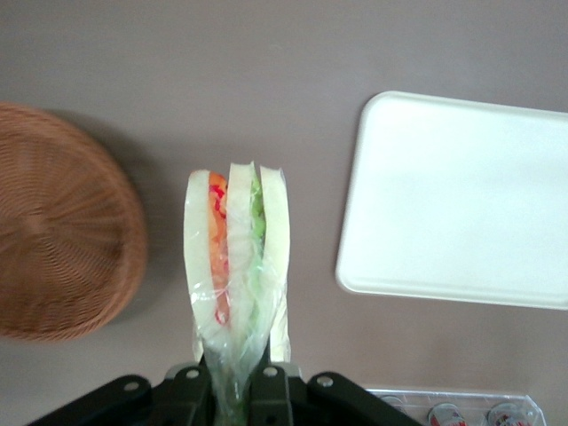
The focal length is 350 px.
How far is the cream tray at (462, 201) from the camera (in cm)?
47.4
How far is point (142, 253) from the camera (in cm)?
40.9
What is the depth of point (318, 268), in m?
0.48
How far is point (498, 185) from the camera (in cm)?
45.0
